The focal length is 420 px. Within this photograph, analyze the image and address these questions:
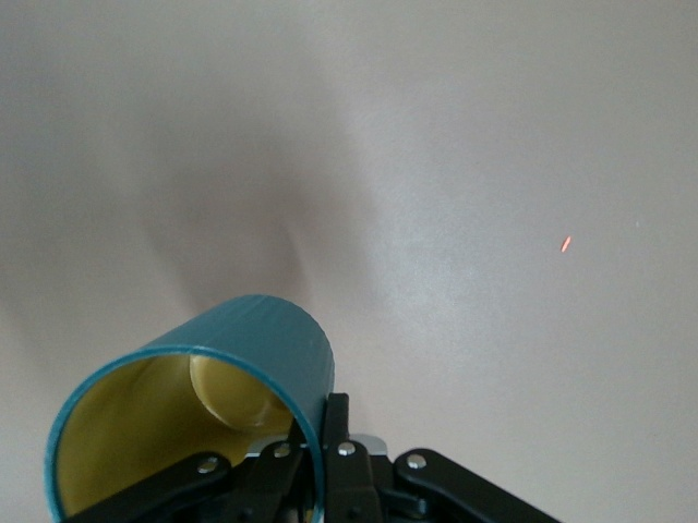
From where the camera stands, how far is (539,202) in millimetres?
296

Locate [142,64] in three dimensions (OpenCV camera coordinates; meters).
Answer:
(-0.144, -0.136, 0.287)

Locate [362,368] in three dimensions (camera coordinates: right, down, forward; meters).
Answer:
(0.008, 0.078, 0.313)

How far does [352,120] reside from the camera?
290 millimetres

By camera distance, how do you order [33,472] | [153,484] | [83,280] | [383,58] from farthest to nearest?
[33,472], [83,280], [383,58], [153,484]

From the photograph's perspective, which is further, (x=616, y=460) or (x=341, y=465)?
(x=616, y=460)

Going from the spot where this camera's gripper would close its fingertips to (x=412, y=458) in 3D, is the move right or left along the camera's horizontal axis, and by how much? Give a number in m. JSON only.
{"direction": "right", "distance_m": 0.027}

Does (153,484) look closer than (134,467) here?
Yes

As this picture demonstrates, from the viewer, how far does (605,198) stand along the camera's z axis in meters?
0.29

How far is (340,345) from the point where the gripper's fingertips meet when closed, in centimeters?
14.7

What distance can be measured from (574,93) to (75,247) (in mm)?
368

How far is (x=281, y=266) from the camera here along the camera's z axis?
30.4 centimetres

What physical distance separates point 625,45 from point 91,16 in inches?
14.23

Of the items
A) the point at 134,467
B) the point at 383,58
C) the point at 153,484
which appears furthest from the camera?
the point at 383,58

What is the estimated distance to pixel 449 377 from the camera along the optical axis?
1.027ft

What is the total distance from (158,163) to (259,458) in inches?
9.65

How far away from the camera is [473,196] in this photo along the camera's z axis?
29.6cm

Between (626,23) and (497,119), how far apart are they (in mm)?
104

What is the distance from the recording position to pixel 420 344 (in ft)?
1.02

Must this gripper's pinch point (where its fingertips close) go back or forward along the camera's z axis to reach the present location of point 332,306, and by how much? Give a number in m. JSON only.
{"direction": "forward", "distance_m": 0.144}

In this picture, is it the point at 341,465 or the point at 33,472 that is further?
the point at 33,472

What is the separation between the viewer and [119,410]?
0.489ft

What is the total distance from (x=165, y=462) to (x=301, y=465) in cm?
8.1

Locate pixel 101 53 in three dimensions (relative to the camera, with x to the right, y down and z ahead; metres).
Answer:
(-0.171, -0.144, 0.286)

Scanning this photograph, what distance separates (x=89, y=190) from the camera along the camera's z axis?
298 mm

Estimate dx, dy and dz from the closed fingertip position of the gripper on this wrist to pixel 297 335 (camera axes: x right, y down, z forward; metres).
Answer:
(-0.011, -0.031, 0.007)
